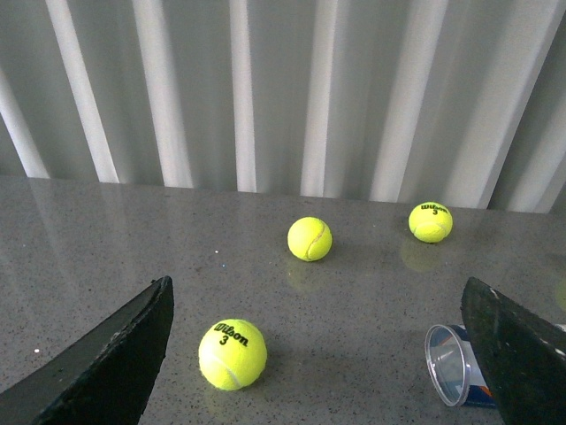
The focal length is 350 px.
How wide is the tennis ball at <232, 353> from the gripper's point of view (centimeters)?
6.7
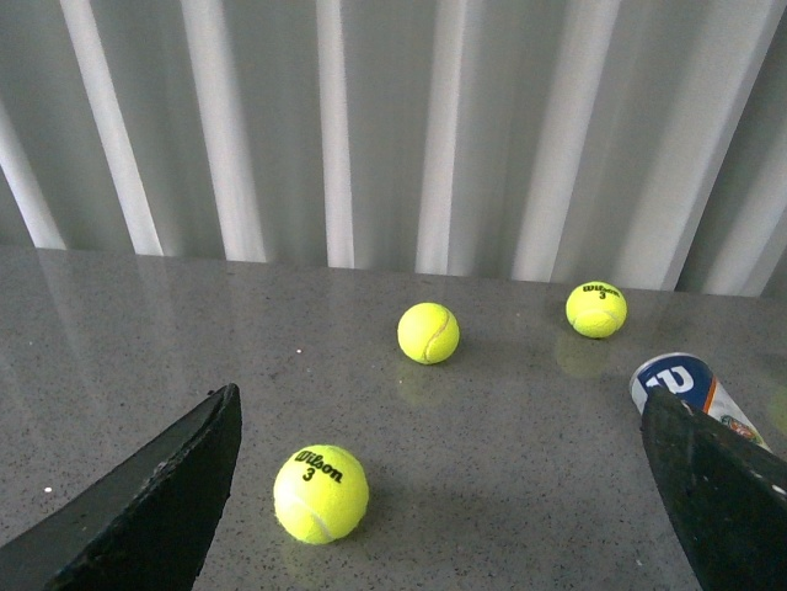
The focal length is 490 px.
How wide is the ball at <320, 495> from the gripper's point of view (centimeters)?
6.7
